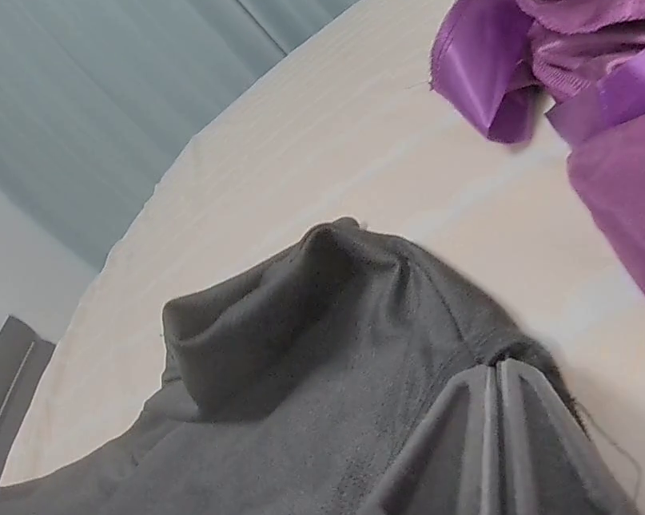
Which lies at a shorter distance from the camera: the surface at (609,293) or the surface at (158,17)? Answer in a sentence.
Checking the surface at (609,293) against the surface at (158,17), the one with less depth is the surface at (609,293).
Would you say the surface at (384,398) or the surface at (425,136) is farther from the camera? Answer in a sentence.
Measured from the camera, the farther of the surface at (384,398) and the surface at (425,136) is the surface at (425,136).
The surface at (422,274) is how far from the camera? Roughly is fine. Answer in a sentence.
Along the camera's viewing axis, the surface at (422,274) is 150 millimetres out.
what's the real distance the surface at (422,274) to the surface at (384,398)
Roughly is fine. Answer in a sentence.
The 3D distance between the surface at (422,274) and the surface at (384,398) comes to 46 millimetres.
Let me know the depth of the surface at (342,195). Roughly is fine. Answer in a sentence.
In this image, the depth of the surface at (342,195) is roughly 263 millimetres.
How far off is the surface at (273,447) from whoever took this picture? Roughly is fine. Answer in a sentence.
The camera is separated from the surface at (273,447) by 160 millimetres.
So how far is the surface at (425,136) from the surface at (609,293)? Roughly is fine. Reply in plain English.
Straight-line distance, the surface at (425,136) to the surface at (609,293): 156 millimetres.
